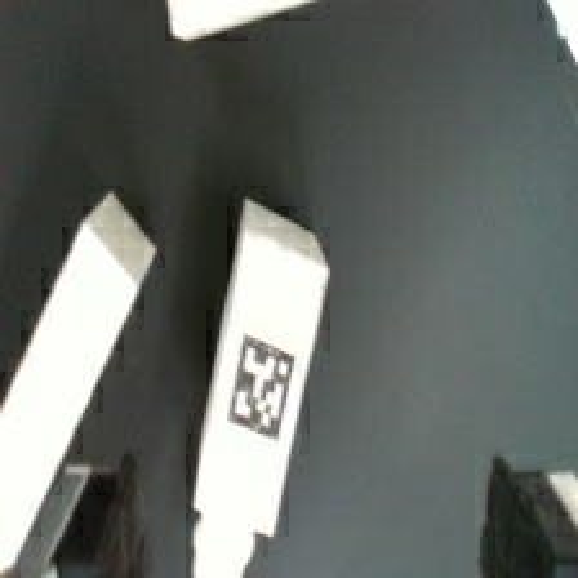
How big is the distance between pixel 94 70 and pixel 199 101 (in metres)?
0.039

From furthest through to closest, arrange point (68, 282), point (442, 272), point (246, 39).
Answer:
point (442, 272) > point (246, 39) > point (68, 282)

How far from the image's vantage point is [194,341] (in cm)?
17.3

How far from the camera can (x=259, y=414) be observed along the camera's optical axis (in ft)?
0.487

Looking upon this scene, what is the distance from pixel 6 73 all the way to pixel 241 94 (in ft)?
0.279

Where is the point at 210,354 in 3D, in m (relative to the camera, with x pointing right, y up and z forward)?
(-0.035, -0.017, 0.174)

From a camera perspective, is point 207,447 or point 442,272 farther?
point 442,272

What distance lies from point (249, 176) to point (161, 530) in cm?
9.8

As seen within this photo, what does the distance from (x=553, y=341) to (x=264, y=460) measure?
0.469ft

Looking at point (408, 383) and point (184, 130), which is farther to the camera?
point (408, 383)

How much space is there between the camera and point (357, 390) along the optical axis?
0.186 meters

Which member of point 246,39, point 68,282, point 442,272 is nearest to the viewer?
point 68,282

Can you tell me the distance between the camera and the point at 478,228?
0.594 feet

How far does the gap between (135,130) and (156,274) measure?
3.3 centimetres

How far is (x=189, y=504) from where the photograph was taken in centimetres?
18.4

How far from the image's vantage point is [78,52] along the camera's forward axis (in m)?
0.151

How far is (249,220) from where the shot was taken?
145mm

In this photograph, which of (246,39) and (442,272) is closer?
(246,39)

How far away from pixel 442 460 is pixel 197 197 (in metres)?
0.134

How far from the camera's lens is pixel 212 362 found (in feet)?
0.574

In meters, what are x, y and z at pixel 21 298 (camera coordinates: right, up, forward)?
(-0.107, -0.003, 0.161)

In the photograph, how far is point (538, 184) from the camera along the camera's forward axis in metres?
0.181

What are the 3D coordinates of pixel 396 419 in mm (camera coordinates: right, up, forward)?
(48, -35, 191)
